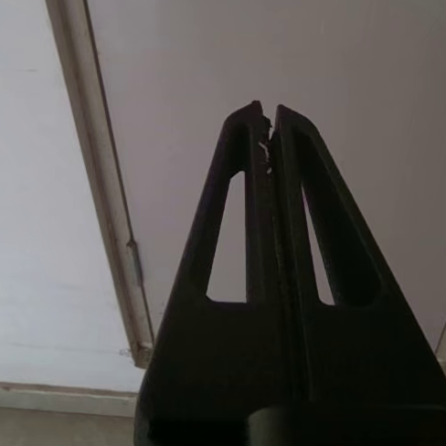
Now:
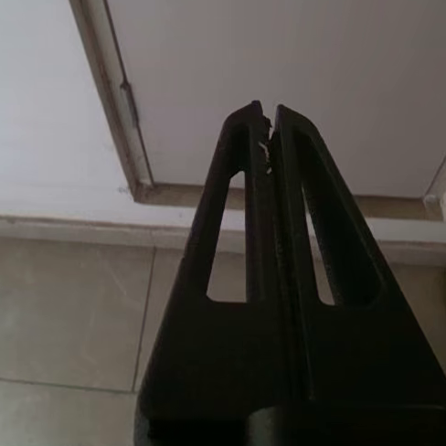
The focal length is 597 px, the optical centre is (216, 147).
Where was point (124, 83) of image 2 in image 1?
[131, 241]
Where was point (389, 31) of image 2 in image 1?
[381, 190]
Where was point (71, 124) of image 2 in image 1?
[77, 282]
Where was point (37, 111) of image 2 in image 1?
[44, 269]
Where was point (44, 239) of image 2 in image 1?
[38, 409]
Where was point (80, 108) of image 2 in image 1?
[87, 265]
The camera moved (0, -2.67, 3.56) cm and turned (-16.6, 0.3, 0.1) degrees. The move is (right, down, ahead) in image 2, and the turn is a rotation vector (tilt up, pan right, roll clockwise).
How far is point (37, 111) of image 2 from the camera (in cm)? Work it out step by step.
In image 1: (44, 269)
Lens distortion: small
Corrected for the turn = (44, 269) rotated by (16.6, -0.3, -0.1) degrees = (44, 95)
Disparity in y = 95 - 111 = -16 px
Pixels from centre = 95 - 147 = -52 px
Depth = (focal length * move down - pixels from centre * move ahead) / disparity = (597 * (-2.67) - (-52) * 3.56) / (-16) = (-1593.99 - (-185.12)) / (-16) = -1408.87 / (-16) = 88.1 cm
